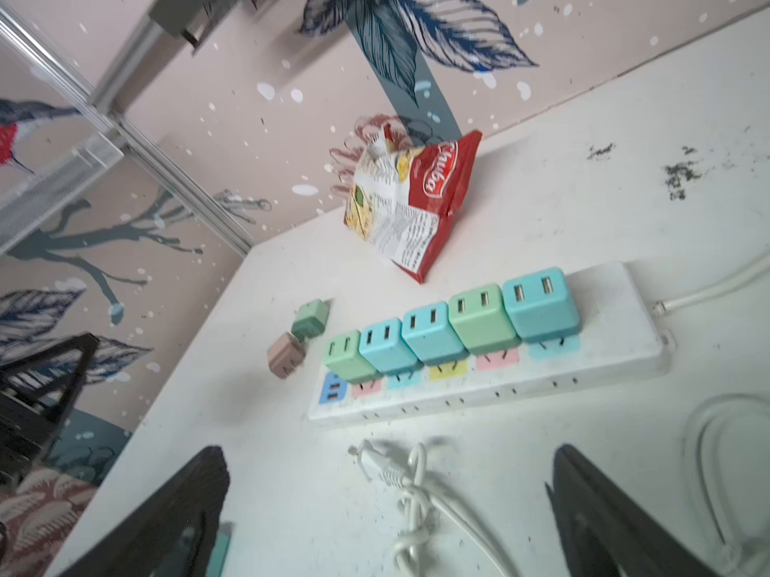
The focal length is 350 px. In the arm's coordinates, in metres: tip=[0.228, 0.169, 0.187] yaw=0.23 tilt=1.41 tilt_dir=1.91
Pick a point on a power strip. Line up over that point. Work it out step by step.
Power strip: pixel (608, 328)
Where the gripper would land: below the image
Error right in the image ≈ 0.081 m
Error up in the image ≈ 0.113 m
Image right, in the arm's axes = (cos(yaw), sin(yaw)) = (cos(0.23), sin(0.23)) = (0.974, 0.228)
Image up, in the arm's axes = (-sin(yaw), cos(yaw)) = (-0.228, 0.974)
Move = error right × image right + error up × image up = 0.081 × (0.974, 0.228) + 0.113 × (-0.228, 0.974) = (0.053, 0.129) m
Goal = tip + move = (0.228, 0.169) + (0.053, 0.129) = (0.281, 0.298) m
Distance to move = √(0.053² + 0.129²) = 0.139 m
Lined up before moving (within 0.02 m)? 0.139 ≥ 0.02, so no
